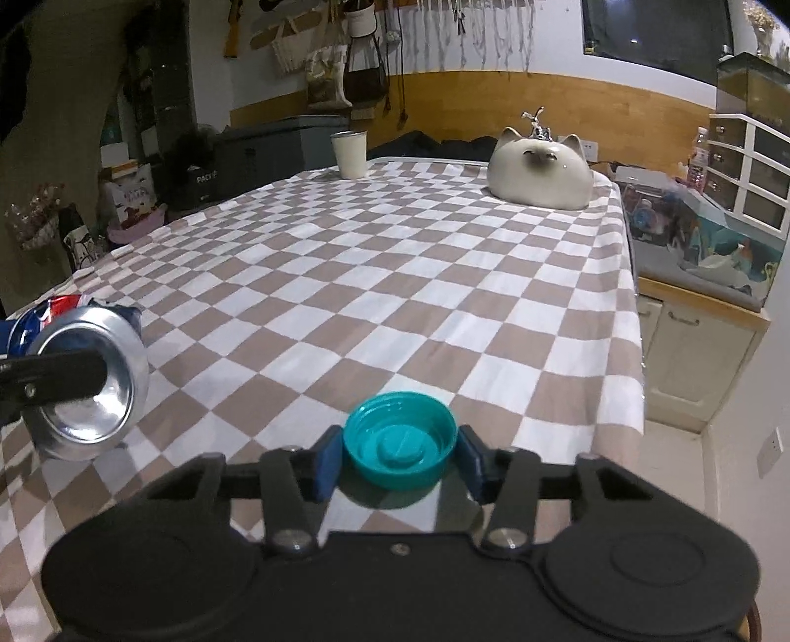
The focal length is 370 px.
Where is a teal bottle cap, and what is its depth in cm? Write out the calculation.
Position in the image: (400, 441)
Edges: (400, 391), (400, 491)
Size in the image = 491 - 391 = 100 px
Real size ≈ 4.2 cm
Distance = focal length × real size / size in the image = 370 × 4.2 / 100 = 15.5 cm
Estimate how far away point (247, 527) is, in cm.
13.2
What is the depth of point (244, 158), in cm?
159.0
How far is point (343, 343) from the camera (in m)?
0.243
